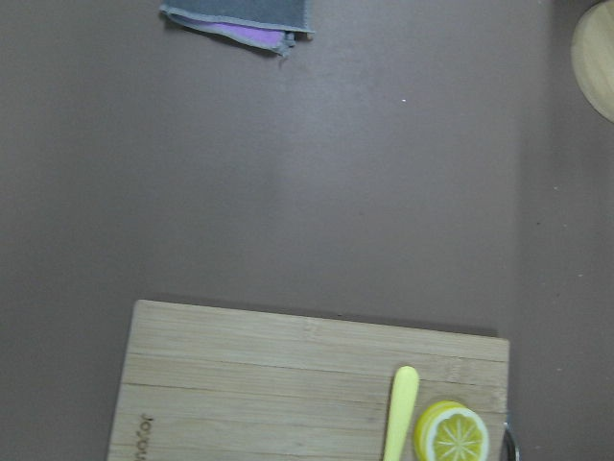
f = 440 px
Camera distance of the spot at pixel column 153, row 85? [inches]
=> 15.5 inches
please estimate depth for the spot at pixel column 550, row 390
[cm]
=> 42.4 centimetres
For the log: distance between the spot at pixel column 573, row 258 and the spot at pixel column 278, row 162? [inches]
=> 12.3 inches
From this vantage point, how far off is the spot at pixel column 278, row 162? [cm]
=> 40.7 centimetres
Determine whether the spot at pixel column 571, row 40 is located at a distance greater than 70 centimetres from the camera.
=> no
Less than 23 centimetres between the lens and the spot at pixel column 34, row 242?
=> no
